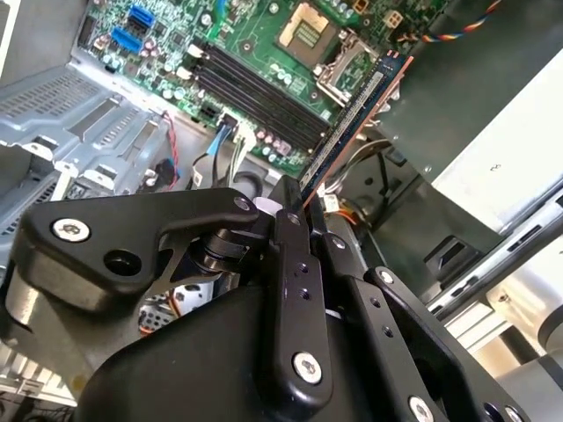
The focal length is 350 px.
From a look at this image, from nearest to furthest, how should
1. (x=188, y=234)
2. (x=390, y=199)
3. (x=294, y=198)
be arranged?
(x=188, y=234) → (x=294, y=198) → (x=390, y=199)

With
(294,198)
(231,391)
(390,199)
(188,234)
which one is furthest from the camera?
(390,199)

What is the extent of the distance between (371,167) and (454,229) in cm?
11.6

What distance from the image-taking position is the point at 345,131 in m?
0.135

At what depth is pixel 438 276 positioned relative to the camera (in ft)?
0.904

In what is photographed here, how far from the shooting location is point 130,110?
0.308 meters

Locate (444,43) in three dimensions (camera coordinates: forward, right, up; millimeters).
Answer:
(285, 136, 138)

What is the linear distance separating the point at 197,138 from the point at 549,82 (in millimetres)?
287

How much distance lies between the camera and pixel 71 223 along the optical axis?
68 millimetres

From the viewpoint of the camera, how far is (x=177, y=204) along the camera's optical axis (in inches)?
3.61

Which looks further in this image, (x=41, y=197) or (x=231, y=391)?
(x=41, y=197)

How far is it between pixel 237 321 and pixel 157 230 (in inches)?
1.07

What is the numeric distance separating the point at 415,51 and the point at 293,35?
113 mm

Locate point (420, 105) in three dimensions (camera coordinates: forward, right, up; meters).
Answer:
(0.277, 0.112, 0.084)

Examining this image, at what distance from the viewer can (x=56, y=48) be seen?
27.1cm

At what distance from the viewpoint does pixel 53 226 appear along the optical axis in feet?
0.215

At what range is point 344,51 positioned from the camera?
0.307 meters

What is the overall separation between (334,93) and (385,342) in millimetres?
279

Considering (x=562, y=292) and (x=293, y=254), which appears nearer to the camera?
(x=293, y=254)

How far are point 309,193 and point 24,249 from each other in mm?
100

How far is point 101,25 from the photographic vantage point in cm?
28.4

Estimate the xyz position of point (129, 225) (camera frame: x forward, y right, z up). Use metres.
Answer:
(0.076, -0.033, -0.003)

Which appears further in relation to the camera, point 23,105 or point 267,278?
point 23,105
